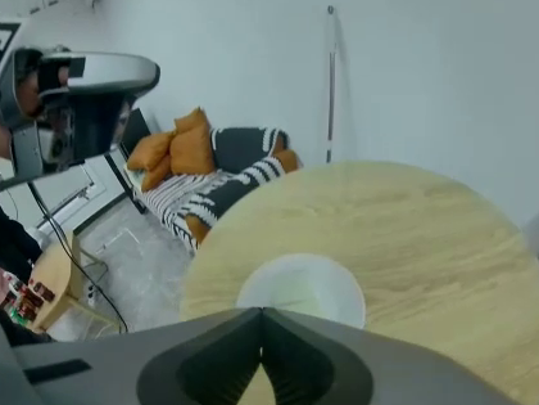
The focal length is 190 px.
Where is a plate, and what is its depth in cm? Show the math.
Pixel: (299, 280)
Opposite edges: (250, 276), (362, 296)
Size in the image = √((362 − 250)² + (296 − 276)²) = 114 px
True size ≈ 14.7 cm
Depth = focal length × true size ÷ size in the image = 190 × 14.7 ÷ 114 = 24.5 cm
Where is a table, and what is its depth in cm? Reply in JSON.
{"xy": [435, 237], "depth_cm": 24.3}
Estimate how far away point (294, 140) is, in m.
0.99
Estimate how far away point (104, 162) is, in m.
1.96
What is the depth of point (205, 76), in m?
1.07
